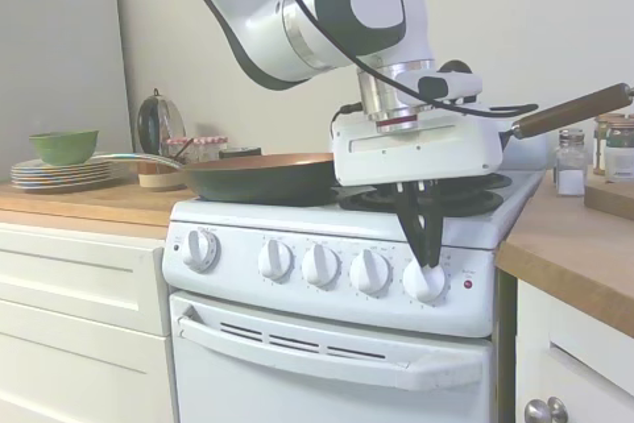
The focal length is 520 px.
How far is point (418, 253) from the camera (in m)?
0.58
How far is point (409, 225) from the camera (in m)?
0.58
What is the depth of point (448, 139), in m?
0.53
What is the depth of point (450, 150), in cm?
52.9
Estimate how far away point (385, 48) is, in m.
0.50
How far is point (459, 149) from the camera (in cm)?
52.2
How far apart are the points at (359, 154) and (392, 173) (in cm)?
4.8
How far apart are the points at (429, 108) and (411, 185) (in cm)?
9.2
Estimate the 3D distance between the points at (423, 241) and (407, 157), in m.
0.10
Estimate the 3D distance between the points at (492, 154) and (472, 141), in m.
0.02
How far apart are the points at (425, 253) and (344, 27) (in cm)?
26.4
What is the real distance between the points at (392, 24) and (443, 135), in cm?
12.5
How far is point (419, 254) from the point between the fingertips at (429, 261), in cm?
1.6
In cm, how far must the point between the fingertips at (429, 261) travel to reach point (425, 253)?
1.7
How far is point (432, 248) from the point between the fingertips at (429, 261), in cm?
2.2
